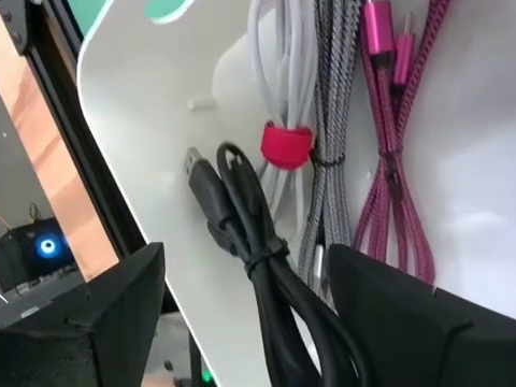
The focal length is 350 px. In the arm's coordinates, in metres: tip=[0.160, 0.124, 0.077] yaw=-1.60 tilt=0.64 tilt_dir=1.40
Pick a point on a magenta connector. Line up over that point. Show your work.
Magenta connector: pixel (383, 26)
Spot straight below the gripper: (263, 247)
Error right in the image ≈ 0.019 m
Error up in the image ≈ 0.075 m
Image right, in the arm's axes = (cos(yaw), sin(yaw)) = (cos(-1.60), sin(-1.60)) = (-0.029, -1.000)
Image up, in the arm's axes = (-sin(yaw), cos(yaw)) = (1.000, -0.029)
Move = error right · image right + error up · image up = 0.019 · (-0.029, -1.000) + 0.075 · (1.000, -0.029) = (0.074, -0.021) m
Target = tip + move = (0.160, 0.124) + (0.074, -0.021) = (0.234, 0.103) m
Distance to move = √(0.074² + (-0.021)²) = 0.077 m
Lined up to begin with (within 0.02 m)? 0.077 ≥ 0.02, so no
